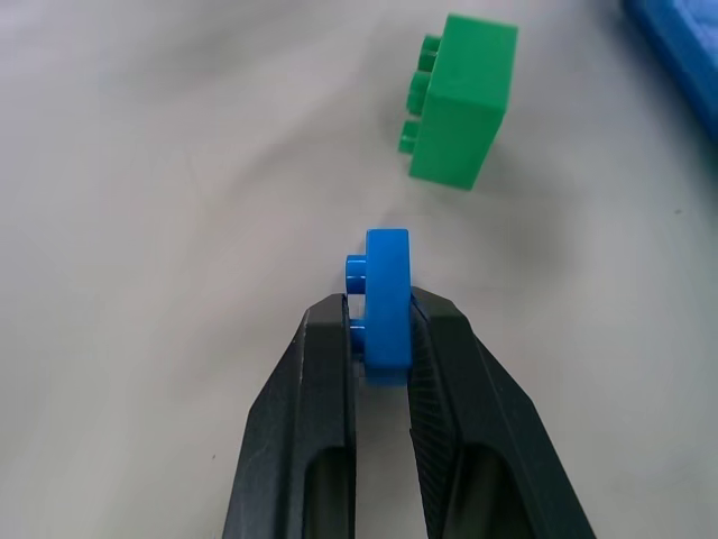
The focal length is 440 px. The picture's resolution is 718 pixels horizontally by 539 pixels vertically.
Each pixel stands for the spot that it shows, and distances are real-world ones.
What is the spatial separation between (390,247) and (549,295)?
48 mm

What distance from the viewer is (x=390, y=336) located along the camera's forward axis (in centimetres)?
8.4

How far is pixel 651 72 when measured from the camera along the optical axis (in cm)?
15.7

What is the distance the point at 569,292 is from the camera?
0.116 meters

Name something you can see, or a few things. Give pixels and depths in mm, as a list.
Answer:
- blue block (388, 299): 89 mm

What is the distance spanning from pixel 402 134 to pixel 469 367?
8.4 cm

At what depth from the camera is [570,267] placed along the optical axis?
120 mm

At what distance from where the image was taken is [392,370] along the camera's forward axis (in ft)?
0.270

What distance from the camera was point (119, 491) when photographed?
0.094 m

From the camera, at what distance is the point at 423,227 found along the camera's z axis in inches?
4.99

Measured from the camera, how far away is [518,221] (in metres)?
0.128

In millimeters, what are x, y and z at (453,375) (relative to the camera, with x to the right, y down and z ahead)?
(15, 16, 66)

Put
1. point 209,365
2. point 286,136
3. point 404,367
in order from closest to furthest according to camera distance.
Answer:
point 404,367 < point 209,365 < point 286,136

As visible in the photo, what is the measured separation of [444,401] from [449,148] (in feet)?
0.255

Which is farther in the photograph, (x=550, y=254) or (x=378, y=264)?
(x=550, y=254)

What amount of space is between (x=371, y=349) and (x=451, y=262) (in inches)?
1.87

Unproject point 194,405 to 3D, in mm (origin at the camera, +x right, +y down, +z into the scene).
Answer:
(-36, 32, 101)

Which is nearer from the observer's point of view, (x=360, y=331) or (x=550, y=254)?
(x=360, y=331)
